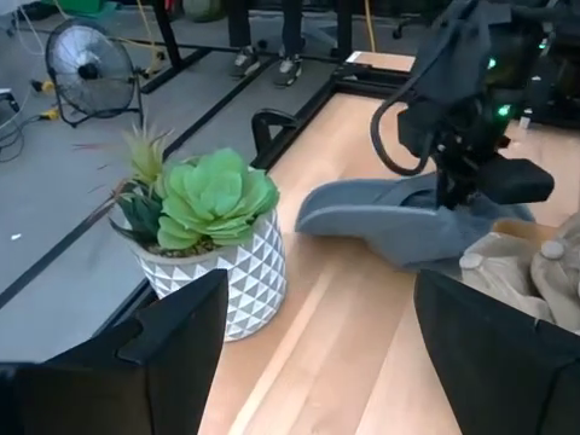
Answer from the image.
<question>Is the gripper going to be short of the hat at (406, 227) even after moving 4.5 inches in the direction it points? Answer in JSON.</question>
<answer>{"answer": true}</answer>
<question>how much left or right till im lined up with the hat at (406, 227)
In inches, please. Answer in JSON. Use signs: + is right.</question>
<answer>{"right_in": 3.9}</answer>
